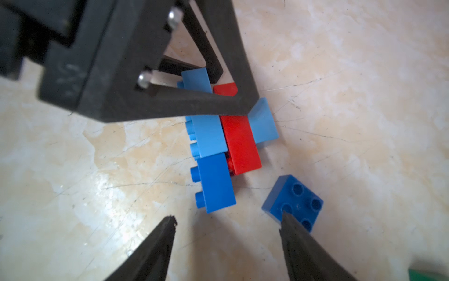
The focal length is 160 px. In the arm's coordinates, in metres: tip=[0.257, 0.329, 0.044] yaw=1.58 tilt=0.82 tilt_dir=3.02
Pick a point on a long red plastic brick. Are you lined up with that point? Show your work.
Long red plastic brick: at (244, 159)
Going straight down, the gripper lands at: (221, 221)
Gap right in the image ≈ 0.012 m
Gap up in the image ≈ 0.040 m
Image right, in the arm's axes = (cos(yaw), sin(yaw)) = (cos(1.58), sin(1.58)) = (-0.009, 1.000)
Image up, in the arm's axes = (-sin(yaw), cos(yaw)) = (-1.000, -0.009)
Move = gap right * image right + gap up * image up = 0.012 * (-0.009, 1.000) + 0.040 * (-1.000, -0.009) = (-0.040, 0.012) m
Goal = tip + move = (0.257, 0.329) + (-0.040, 0.012) = (0.217, 0.341) m
Distance to move = sqrt((-0.040)^2 + 0.012^2) = 0.042 m
Lined up (within 0.02 m)? 0.042 >= 0.02, so no
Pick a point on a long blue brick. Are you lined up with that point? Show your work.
Long blue brick: at (261, 119)
Going straight down, the gripper lands at: (221, 221)
Gap right in the image ≈ 0.026 m
Gap up in the image ≈ 0.068 m
Image right, in the arm's axes = (cos(yaw), sin(yaw)) = (cos(1.58), sin(1.58)) = (-0.009, 1.000)
Image up, in the arm's axes = (-sin(yaw), cos(yaw)) = (-1.000, -0.009)
Move = gap right * image right + gap up * image up = 0.026 * (-0.009, 1.000) + 0.068 * (-1.000, -0.009) = (-0.068, 0.025) m
Goal = tip + move = (0.257, 0.329) + (-0.068, 0.025) = (0.189, 0.354) m
Distance to move = sqrt((-0.068)^2 + 0.025^2) = 0.072 m
Lined up (within 0.02 m)? 0.072 >= 0.02, so no
